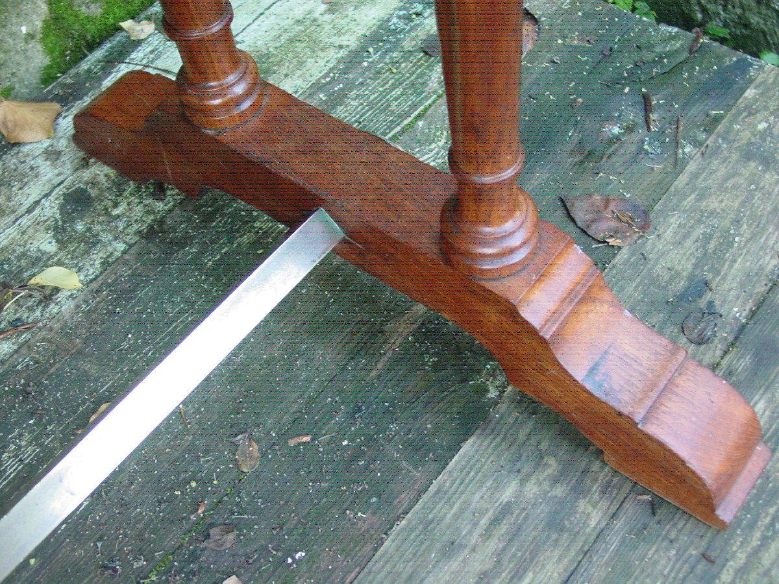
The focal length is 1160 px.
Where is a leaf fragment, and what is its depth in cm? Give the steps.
Pixel: (609, 218)
Endpoints: (563, 202), (648, 230)
Apparent size = sqrt((648 - 563)^2 + (230 - 202)^2) = 89 px
Real size: about 5.6 cm
Depth = focal length * real size / apparent size = 1160 * 5.6 / 89 = 73.0 cm
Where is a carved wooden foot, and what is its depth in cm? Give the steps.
Pixel: (505, 315)
Endpoints: (126, 76), (762, 468)
Apparent size = sqrt((762 - 126)^2 + (468 - 76)^2) = 747 px
Real size: about 40.5 cm
Depth = focal length * real size / apparent size = 1160 * 40.5 / 747 = 62.9 cm
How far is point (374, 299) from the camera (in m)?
0.721
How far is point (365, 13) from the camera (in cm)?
86.4
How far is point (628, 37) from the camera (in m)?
0.822
